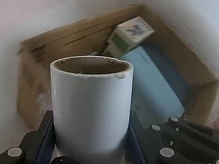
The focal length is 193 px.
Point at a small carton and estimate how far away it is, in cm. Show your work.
Location: (129, 37)
Opposite edges: (116, 26), (133, 49)
Size in pixels = sqrt((133 - 116)^2 + (49 - 26)^2) = 29 px
True size ≈ 5.1 cm
Distance from the camera = focal length * true size / size in pixels = 193 * 5.1 / 29 = 33.9 cm
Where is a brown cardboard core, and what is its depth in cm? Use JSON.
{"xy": [91, 109], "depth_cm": 9.3}
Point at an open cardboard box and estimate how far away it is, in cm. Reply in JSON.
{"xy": [65, 39], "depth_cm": 27.8}
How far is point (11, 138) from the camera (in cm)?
31.0
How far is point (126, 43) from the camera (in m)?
0.34
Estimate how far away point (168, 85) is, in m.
0.33
